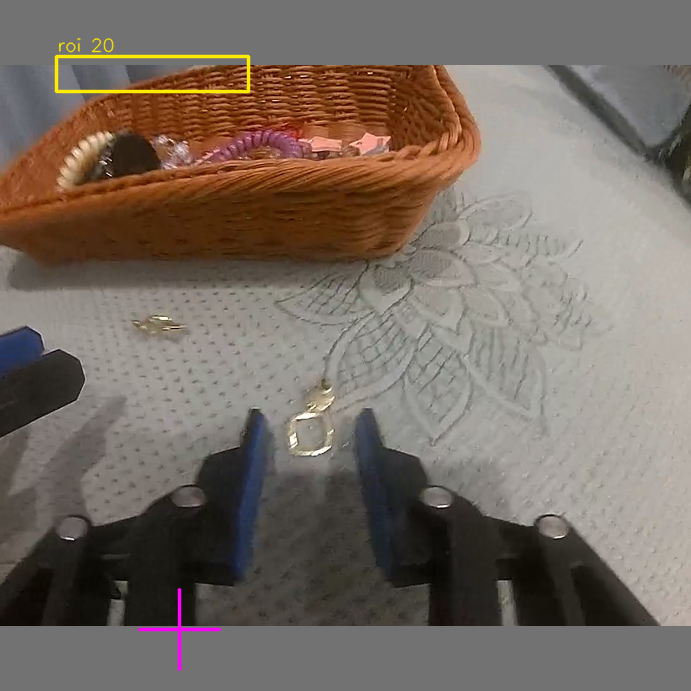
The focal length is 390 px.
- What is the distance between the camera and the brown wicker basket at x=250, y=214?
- 0.142 m
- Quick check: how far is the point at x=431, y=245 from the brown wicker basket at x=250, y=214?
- 0.087 m
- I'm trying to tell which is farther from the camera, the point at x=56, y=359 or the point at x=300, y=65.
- the point at x=300, y=65
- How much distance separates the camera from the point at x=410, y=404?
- 0.134 m
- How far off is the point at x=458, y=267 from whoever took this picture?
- 0.171 m
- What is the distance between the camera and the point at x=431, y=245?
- 0.181 m
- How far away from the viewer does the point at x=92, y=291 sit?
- 0.179 m
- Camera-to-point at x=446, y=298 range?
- 0.160 m
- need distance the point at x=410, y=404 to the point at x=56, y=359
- 0.120 m
